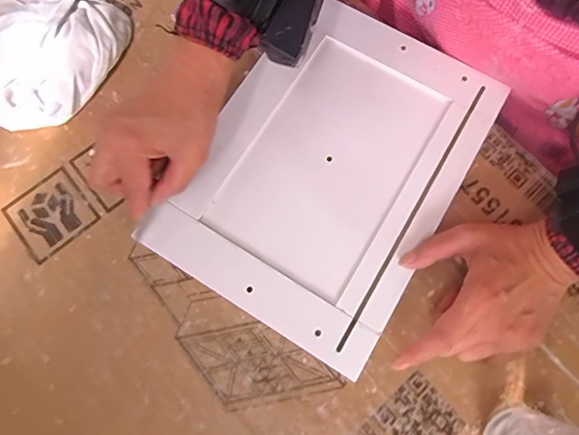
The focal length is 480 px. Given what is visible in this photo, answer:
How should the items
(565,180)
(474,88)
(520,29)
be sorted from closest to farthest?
(520,29) → (565,180) → (474,88)

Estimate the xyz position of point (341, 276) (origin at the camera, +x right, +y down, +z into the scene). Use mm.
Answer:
(44, 47, 400)

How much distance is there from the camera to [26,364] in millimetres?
414

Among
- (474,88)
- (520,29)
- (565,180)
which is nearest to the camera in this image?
(520,29)

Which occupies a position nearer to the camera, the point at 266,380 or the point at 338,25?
the point at 266,380

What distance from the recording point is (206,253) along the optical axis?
411mm

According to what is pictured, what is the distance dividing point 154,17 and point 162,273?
0.259 m

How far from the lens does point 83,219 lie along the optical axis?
0.438m

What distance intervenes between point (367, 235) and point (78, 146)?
275mm

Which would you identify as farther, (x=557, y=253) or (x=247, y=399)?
(x=247, y=399)

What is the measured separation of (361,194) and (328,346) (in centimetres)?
12.6

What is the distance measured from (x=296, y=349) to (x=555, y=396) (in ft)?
0.664

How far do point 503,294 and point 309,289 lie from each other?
148 mm

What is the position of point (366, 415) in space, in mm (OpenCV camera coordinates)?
(61, 149, 387)

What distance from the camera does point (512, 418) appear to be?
356 millimetres

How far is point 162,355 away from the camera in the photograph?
408 millimetres

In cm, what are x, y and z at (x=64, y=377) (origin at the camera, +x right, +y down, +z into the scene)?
(-17.4, 12.2, 40.9)

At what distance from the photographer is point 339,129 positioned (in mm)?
430

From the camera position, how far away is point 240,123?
1.417ft

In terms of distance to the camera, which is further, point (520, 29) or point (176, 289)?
point (176, 289)

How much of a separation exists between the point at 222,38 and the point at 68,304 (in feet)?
0.828

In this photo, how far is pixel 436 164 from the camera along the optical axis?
0.410 metres

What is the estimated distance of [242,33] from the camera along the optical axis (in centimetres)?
34.0
